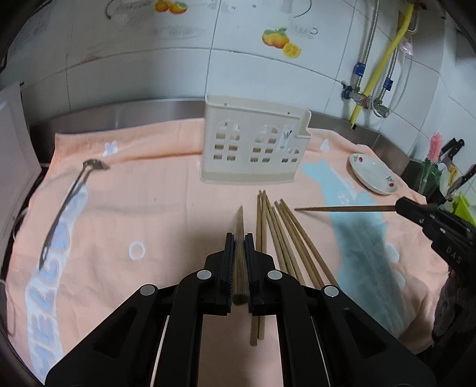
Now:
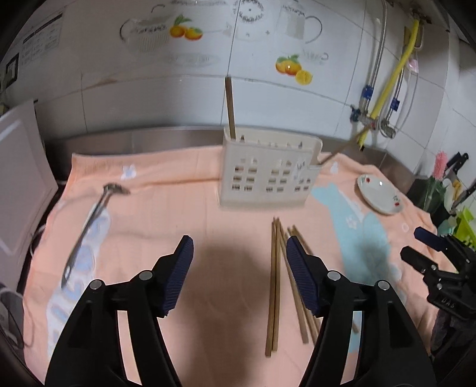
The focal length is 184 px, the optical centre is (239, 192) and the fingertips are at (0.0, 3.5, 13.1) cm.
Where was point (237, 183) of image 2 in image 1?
[219, 152]
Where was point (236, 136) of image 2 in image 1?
[218, 103]
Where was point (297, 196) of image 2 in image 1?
[284, 168]
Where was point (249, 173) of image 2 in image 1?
[231, 141]
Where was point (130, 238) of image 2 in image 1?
[106, 213]
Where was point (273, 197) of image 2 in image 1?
[259, 168]
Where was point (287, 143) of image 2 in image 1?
[273, 110]
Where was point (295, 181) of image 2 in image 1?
[282, 152]
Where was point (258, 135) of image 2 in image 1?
[242, 103]
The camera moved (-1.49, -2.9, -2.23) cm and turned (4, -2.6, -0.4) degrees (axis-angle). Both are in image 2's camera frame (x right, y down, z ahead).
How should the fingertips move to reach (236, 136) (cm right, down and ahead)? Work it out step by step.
Same point in image 1: (218, 103)
Lens distortion: too large to triangulate
Depth ≈ 31.7 cm
Right of the camera ≈ -0.5 cm
Down from the camera ≈ -10.0 cm
From the fingertips = (right, down, depth) - fingertips = (-0.5, -10.0, 31.7) - (0.0, 3.5, 13.1) = (-0.5, -13.5, 18.6) cm
Would closing now pinch that exact spot? no
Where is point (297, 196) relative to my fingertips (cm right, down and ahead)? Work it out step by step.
Same point in image 1: (284, 168)
Lens distortion: small
Corrected for the turn = (284, 168) rotated by (-4, 2.6, 0.4) degrees = (293, 181)
Disparity in y = 181 - 196 = -15 px
Pixels from centre = 181 - 192 = -11 px
Depth = (focal length · move down - pixels from centre · move ahead) / disparity = (184 · (-2.9) - (-11) · (-2.23)) / (-15) = (-533.6 - 24.53) / (-15) = -558.13 / (-15) = 37.2 cm
Right of the camera ≈ 12.0 cm
Down from the camera ≈ 0.8 cm
From the fingertips = (right, down, depth) - fingertips = (12.0, 0.8, 37.2) - (0.0, 3.5, 13.1) = (12.0, -2.7, 24.1) cm
Would closing now pinch that exact spot? no
